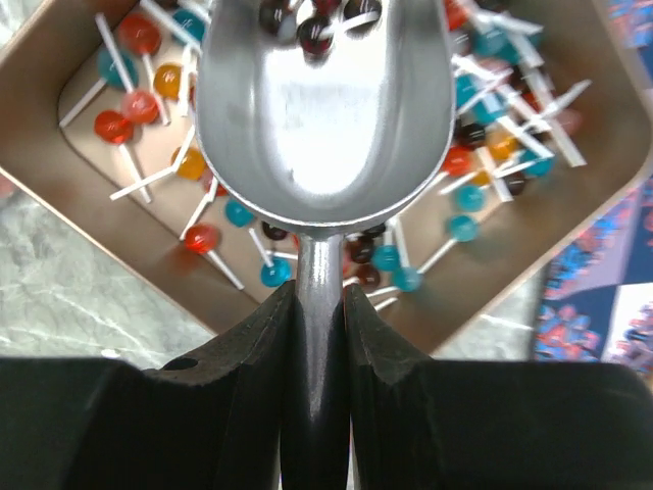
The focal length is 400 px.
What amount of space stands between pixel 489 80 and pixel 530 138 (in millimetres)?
35

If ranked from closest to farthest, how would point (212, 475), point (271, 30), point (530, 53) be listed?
point (212, 475)
point (271, 30)
point (530, 53)

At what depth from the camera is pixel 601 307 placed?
253mm

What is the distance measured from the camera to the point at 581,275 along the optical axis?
0.239 metres

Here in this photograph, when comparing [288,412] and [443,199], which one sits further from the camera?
[443,199]

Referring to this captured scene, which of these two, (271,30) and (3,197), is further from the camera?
(3,197)

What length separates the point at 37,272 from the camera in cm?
19.5

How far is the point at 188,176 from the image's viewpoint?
0.183 m

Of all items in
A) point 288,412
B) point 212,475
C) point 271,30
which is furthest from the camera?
point 271,30

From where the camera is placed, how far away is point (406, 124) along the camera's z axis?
0.142 metres

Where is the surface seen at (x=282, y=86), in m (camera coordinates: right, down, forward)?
(-0.018, -0.055, 0.139)

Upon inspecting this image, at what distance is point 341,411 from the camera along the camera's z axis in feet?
0.346

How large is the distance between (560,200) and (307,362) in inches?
5.68

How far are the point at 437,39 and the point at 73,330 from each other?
0.716 ft

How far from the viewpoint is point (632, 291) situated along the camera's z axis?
0.830 ft

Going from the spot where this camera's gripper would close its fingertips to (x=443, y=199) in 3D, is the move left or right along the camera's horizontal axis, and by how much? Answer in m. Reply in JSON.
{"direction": "right", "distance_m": 0.062}

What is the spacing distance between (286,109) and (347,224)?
0.050m

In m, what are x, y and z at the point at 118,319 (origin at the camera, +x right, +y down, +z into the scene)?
(-0.113, 0.040, 0.209)

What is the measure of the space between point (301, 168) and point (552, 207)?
121 mm

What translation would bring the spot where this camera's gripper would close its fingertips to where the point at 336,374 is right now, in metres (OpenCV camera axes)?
(0.006, 0.018, -0.039)

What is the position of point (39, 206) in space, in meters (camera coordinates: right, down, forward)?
(-0.137, -0.017, 0.184)

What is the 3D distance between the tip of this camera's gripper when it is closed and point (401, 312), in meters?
0.081

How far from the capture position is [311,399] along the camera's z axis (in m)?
0.106

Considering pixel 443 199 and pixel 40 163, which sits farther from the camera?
pixel 443 199

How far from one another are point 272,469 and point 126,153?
0.149 metres

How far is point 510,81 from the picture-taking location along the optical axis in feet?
0.626

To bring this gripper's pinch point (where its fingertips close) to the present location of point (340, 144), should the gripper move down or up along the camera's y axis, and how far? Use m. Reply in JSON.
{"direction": "up", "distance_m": 0.055}
